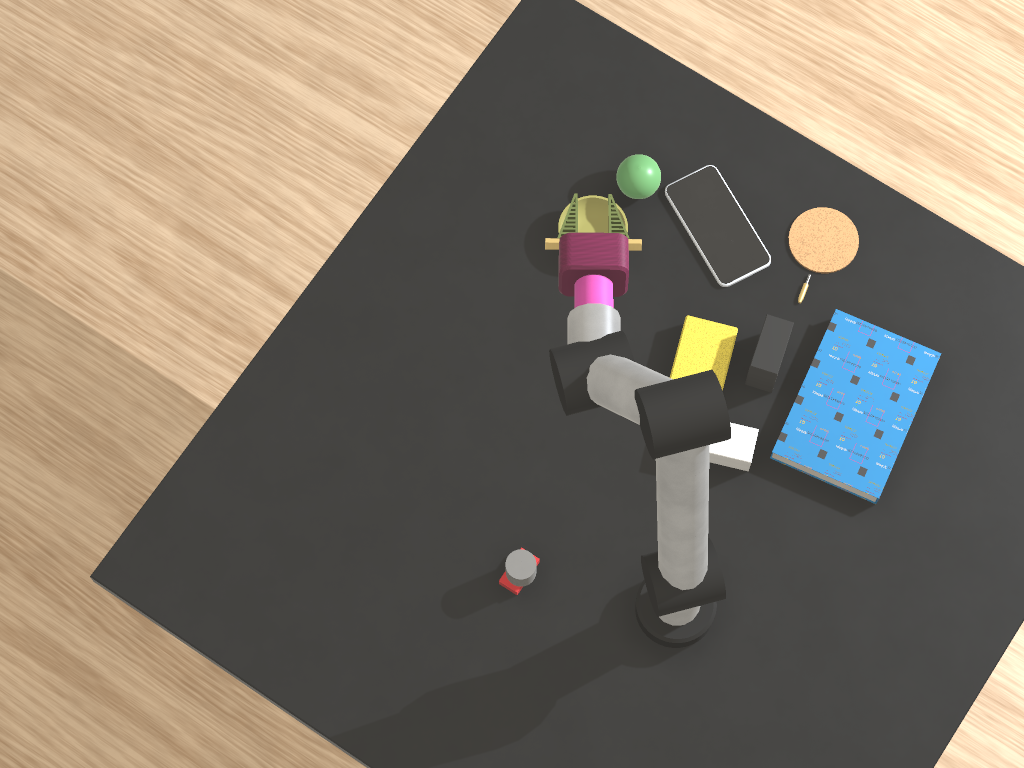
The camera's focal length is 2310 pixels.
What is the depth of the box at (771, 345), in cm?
292.0
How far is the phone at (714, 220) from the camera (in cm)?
305.4
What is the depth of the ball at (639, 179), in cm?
288.8
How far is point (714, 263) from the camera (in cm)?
291.8
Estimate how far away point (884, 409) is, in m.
2.835
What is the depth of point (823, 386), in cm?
284.5
